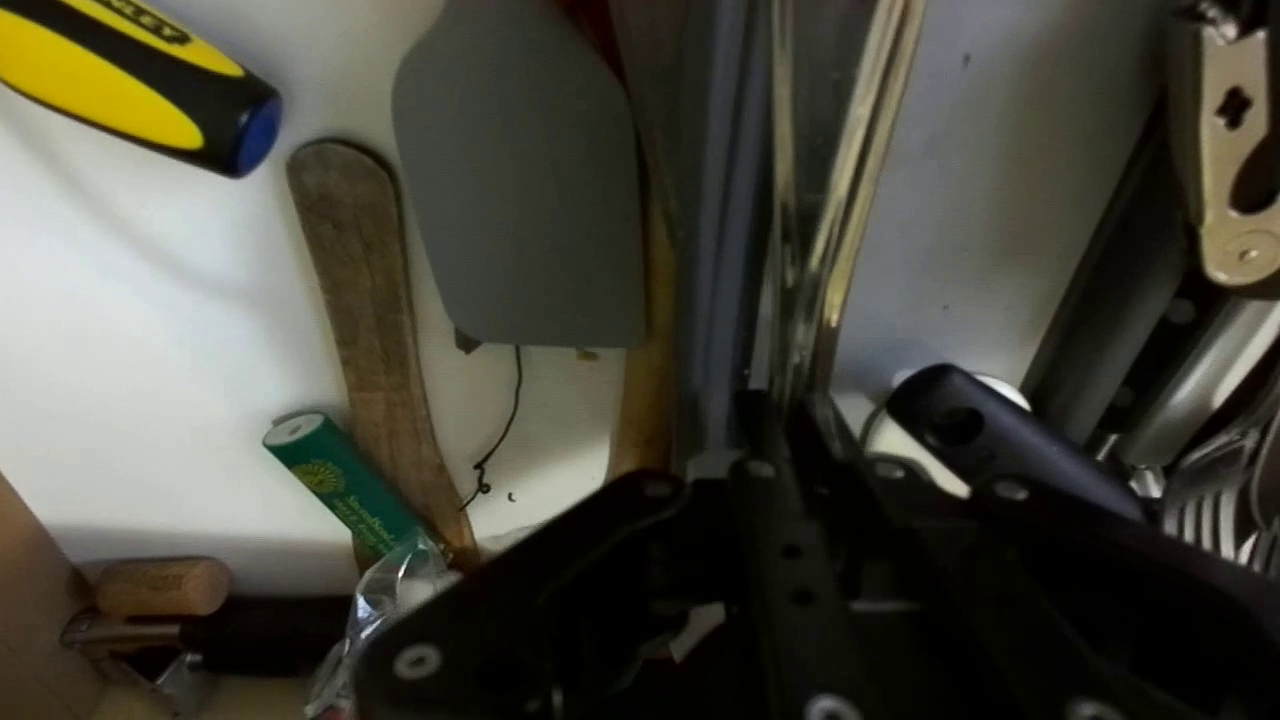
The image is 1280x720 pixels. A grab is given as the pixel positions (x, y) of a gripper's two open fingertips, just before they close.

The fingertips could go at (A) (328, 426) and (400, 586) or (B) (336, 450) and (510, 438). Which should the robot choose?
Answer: A

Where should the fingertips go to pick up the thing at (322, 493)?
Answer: [[319, 551], [491, 531]]

